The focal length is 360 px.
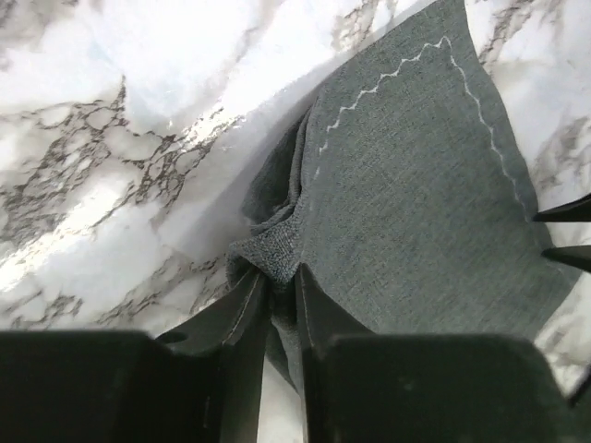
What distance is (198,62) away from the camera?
185 mm

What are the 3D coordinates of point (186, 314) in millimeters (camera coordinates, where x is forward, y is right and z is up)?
(195, -60, -48)

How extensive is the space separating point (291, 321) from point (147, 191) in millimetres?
100

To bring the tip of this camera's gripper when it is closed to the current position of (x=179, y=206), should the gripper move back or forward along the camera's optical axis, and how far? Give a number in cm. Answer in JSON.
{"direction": "forward", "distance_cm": 3.9}

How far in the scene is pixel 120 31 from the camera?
6.71 inches

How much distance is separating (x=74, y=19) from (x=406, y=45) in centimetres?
18.2

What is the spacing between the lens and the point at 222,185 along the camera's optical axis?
0.196m

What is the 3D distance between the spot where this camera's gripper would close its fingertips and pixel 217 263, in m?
0.063

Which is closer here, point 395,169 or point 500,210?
point 395,169

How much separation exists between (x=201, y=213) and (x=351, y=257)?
0.093m

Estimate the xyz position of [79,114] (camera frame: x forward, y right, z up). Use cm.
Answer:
(16.7, -10.2, 5.2)

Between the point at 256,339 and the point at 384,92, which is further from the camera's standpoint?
the point at 384,92

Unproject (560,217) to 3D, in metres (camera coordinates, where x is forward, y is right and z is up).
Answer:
(0.258, 0.189, 0.006)

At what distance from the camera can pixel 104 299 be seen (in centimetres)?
17.9

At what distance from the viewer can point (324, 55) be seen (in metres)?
0.211

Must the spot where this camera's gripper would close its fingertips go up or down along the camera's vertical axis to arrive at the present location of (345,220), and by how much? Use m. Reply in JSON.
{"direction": "up", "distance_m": 0.022}

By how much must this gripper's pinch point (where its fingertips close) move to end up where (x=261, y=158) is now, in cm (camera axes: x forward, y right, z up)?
(5.4, -1.4, 5.7)

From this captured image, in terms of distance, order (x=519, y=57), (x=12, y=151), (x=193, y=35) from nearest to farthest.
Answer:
(x=12, y=151) < (x=193, y=35) < (x=519, y=57)

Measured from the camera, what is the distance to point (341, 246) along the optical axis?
21.9cm

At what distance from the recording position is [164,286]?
0.189 metres

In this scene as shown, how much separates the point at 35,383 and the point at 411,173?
0.765 ft

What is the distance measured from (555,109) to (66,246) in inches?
14.18

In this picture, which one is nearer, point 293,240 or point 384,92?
point 293,240

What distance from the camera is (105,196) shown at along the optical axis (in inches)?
6.87

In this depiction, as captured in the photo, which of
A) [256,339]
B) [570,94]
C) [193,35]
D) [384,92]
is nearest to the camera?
[256,339]

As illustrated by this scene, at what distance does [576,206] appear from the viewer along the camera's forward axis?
0.243 meters

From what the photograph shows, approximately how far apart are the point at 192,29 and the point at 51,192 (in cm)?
10.5
